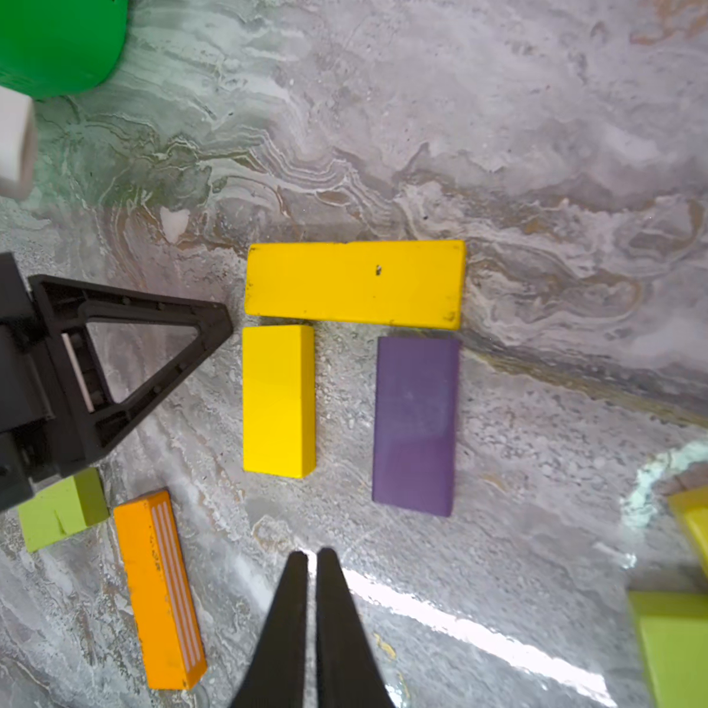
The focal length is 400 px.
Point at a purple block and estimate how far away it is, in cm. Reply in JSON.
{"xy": [419, 364], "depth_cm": 14.6}
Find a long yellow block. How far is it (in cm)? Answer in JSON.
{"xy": [395, 284], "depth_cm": 15.0}
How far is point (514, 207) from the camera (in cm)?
14.7
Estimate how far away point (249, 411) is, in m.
0.178
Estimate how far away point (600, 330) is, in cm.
13.6
